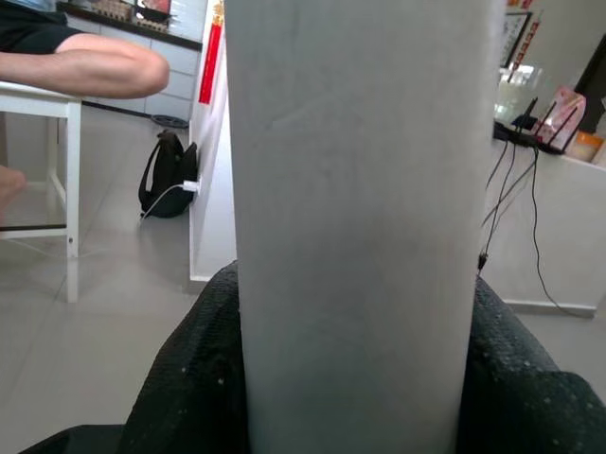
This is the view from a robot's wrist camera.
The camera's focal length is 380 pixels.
Not the pixel distance, the real one: how far is the tube at (351, 227) from the spot at pixel (247, 385) in mm?
Answer: 31
Camera distance of the spot at pixel (276, 268) in mm?
Answer: 55
Let me know whether the tube at (351, 227) is farther from the camera than 100 millimeters.
Answer: no
